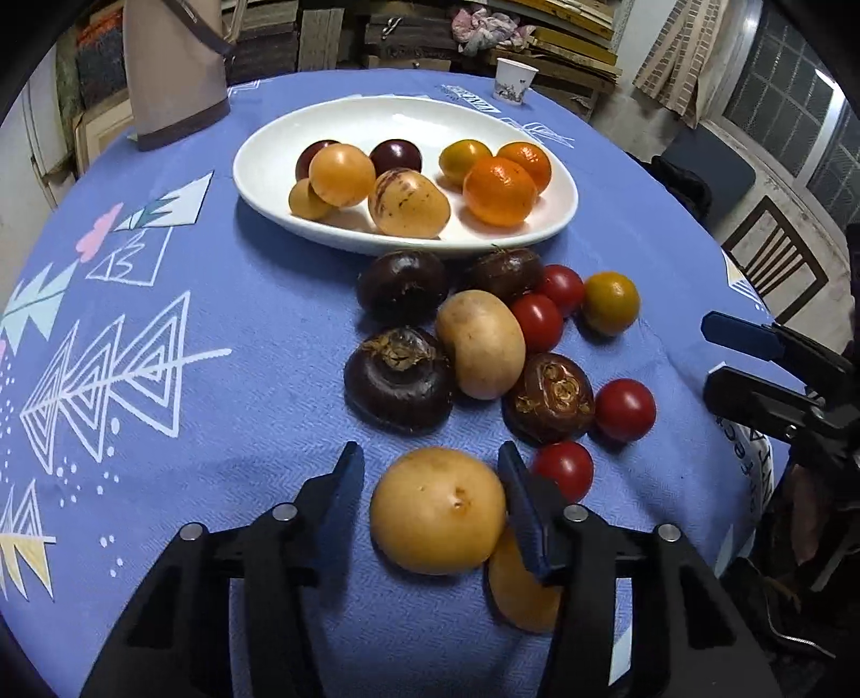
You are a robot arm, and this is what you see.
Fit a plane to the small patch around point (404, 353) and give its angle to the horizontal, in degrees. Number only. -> 9
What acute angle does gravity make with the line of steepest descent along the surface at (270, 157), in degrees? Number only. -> 46
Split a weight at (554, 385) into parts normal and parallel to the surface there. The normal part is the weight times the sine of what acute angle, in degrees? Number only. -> 87
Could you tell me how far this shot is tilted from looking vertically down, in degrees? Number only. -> 33
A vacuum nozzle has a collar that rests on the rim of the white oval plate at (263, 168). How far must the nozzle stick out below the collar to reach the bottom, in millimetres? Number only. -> 32
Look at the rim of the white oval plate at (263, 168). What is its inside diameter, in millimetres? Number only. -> 248
